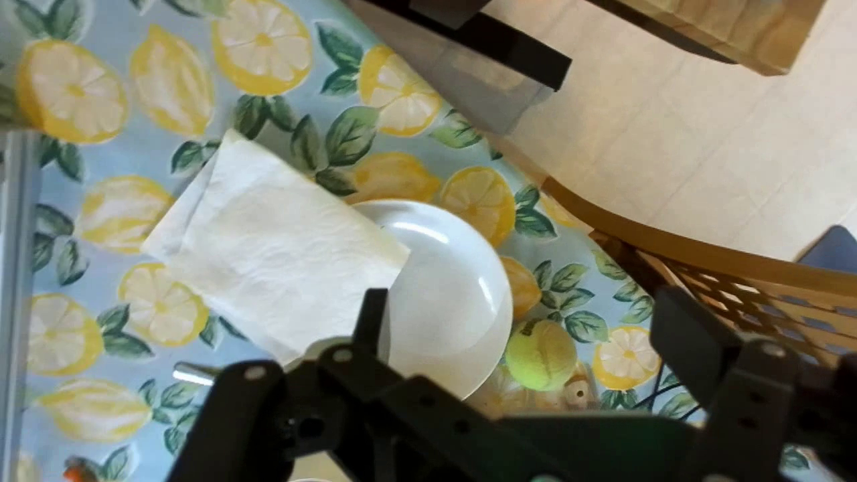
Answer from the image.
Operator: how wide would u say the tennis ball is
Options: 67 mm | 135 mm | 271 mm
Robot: 67 mm
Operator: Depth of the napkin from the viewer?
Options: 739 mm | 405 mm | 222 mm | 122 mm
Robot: 405 mm
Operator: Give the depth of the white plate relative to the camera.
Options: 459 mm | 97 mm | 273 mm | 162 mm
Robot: 459 mm
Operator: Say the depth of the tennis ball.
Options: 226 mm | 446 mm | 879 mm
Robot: 446 mm
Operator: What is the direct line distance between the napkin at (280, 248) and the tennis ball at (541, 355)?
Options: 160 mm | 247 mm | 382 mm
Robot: 247 mm
